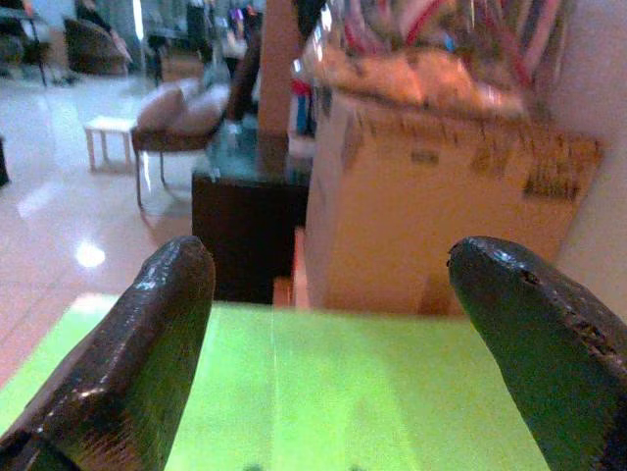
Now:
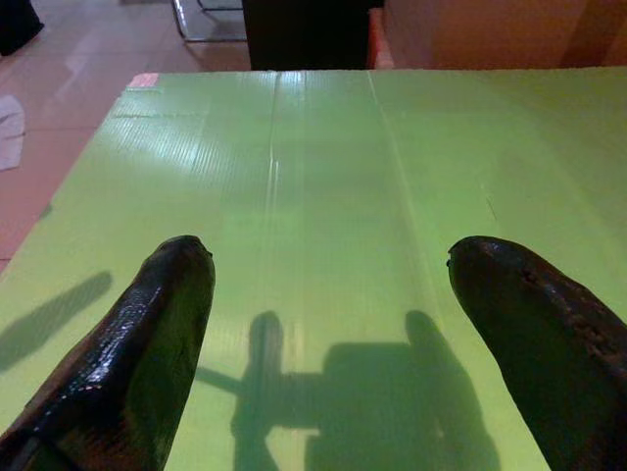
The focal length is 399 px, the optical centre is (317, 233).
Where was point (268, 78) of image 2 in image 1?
hidden
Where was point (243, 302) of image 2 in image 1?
out of view
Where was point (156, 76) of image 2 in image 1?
[101, 297]
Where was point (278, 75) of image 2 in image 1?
hidden
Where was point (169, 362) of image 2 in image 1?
on the gripper
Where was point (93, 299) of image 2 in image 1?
out of view
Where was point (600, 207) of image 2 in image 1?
[414, 454]
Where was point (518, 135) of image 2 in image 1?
[370, 381]
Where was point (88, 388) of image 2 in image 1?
on the gripper
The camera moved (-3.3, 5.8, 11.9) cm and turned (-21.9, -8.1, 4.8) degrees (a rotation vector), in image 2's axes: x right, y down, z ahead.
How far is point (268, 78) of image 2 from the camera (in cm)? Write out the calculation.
Same point in image 1: hidden, so can't triangulate
Depth: about 36.7 cm
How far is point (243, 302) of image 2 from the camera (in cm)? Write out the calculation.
Same point in image 1: out of view, so can't triangulate
Depth: about 20.1 cm
